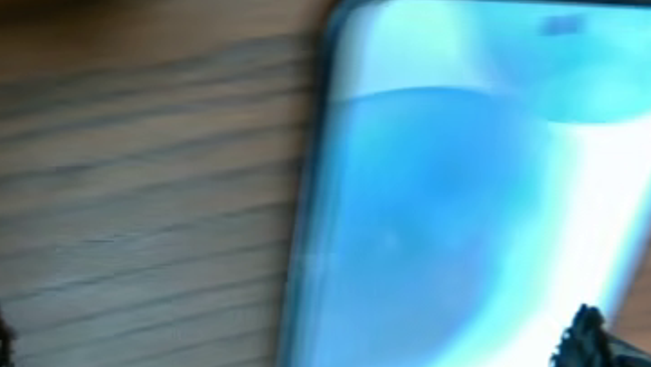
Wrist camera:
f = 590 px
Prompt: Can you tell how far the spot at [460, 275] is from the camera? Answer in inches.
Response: 4.7 in or so.

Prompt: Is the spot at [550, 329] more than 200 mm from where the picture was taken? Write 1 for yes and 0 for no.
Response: 0

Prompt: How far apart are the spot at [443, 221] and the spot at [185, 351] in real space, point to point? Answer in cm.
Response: Estimated: 5.4 cm.

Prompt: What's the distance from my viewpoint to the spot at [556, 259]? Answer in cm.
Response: The depth is 12.5 cm.

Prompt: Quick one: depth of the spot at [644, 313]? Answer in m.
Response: It's about 0.161 m away.

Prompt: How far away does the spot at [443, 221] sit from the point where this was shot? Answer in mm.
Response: The camera is 110 mm from the spot at [443, 221].

